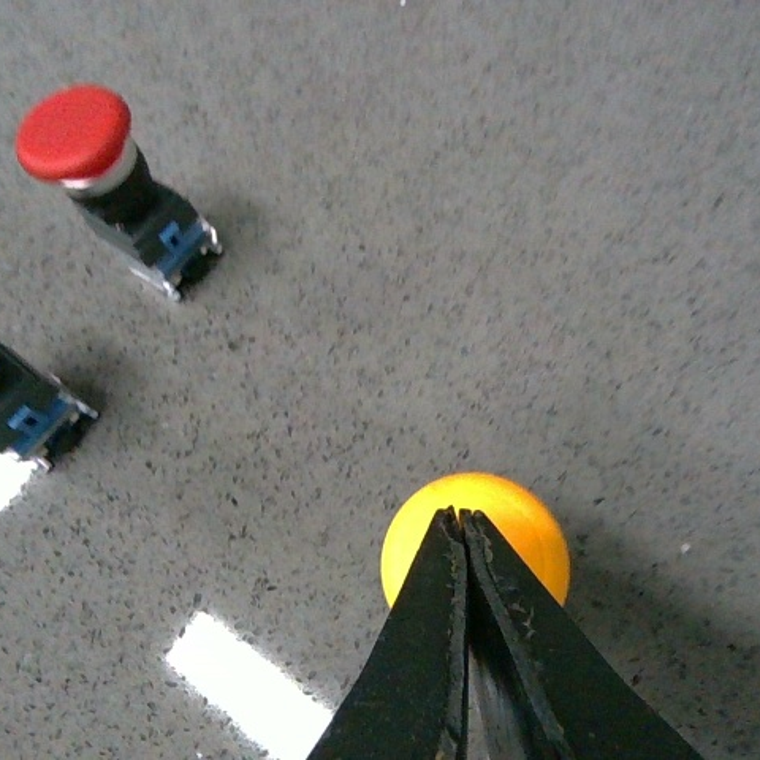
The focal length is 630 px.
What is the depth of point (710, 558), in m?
0.196
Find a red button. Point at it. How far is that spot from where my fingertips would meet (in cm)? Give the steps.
Where the fingertips would meet: at (434, 529), depth ≈ 10.0 cm
Red button: at (73, 135), depth ≈ 20.0 cm
Ahead = object depth - fingertip depth = 20.0 - 10.0 = 10.0 cm
Right of the fingertips ≈ -10.8 cm
Down from the fingertips ≈ -10.3 cm
Distance = √(ahead² + right² + down²) = √(10.0² + (-10.8)² + (-10.3)²) = 18.0 cm
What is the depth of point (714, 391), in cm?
21.6
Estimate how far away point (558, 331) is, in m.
0.233
